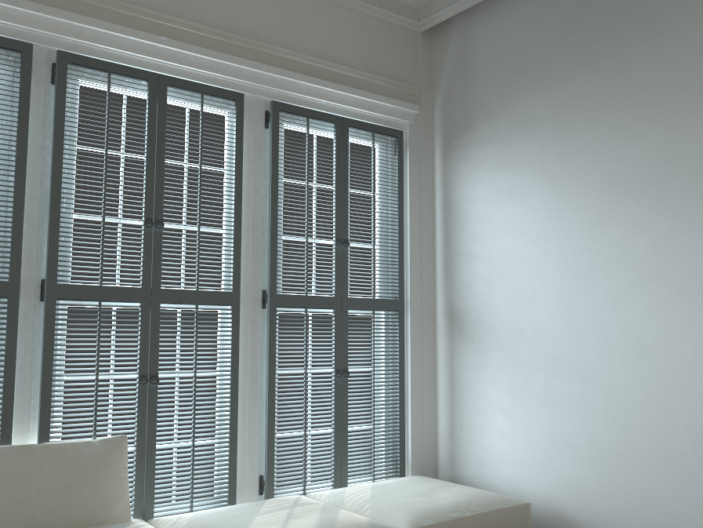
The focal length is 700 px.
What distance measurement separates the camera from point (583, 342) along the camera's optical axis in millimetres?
3211

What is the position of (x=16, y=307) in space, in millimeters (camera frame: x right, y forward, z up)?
(-1291, 2661, -169)

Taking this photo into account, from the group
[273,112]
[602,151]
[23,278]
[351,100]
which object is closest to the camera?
[23,278]

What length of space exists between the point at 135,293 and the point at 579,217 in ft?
6.71

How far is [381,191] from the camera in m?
3.92

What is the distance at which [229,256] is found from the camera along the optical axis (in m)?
3.31

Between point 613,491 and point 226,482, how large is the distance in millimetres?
1705

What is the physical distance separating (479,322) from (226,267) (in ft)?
4.58

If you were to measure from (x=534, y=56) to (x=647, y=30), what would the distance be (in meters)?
0.61

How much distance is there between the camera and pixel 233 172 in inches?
130

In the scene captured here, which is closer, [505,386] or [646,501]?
[646,501]

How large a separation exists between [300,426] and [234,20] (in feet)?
6.58

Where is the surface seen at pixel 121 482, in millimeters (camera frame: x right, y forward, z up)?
(-910, 2732, -861)

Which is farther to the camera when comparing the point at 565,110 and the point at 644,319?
the point at 565,110

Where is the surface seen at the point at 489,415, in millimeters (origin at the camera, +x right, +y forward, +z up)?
(717, 3630, -787)

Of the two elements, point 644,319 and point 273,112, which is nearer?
point 644,319

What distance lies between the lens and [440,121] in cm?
407

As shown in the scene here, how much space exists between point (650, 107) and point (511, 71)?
85cm

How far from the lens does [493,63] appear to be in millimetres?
3768

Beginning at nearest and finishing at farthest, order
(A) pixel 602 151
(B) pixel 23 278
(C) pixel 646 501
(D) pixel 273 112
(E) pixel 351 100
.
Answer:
(B) pixel 23 278 < (C) pixel 646 501 < (A) pixel 602 151 < (D) pixel 273 112 < (E) pixel 351 100

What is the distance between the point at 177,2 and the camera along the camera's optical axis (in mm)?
3204

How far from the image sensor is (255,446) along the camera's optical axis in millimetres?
3291

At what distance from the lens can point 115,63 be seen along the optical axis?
117 inches
